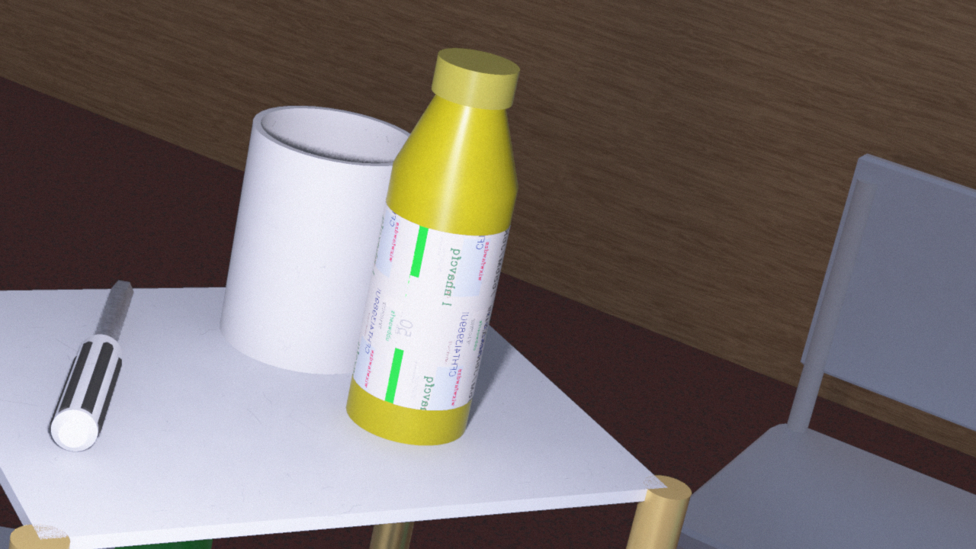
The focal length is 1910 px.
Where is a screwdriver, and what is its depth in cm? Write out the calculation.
Position in the image: (92, 377)
Endpoints: (75, 357), (118, 373)
Size in pixels = sqrt((118 - 75)^2 + (373 - 357)^2) = 46 px
Real size: about 1.7 cm
Distance from the camera = focal length * real size / size in pixels = 1910 * 1.7 / 46 = 70.6 cm
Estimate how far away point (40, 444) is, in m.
0.658
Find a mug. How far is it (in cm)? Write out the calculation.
Position in the image: (307, 235)
Endpoints: (273, 365), (336, 109)
Size in pixels = sqrt((336 - 273)^2 + (365 - 109)^2) = 264 px
Real size: about 11.0 cm
Distance from the camera = focal length * real size / size in pixels = 1910 * 11.0 / 264 = 79.6 cm
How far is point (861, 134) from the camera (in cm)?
375.5
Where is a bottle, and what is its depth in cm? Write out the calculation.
Position in the image: (438, 257)
Endpoints: (402, 442), (480, 51)
Size in pixels = sqrt((480 - 402)^2 + (442 - 51)^2) = 399 px
Real size: about 14.8 cm
Distance from the camera = focal length * real size / size in pixels = 1910 * 14.8 / 399 = 70.8 cm
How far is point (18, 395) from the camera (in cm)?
68.8
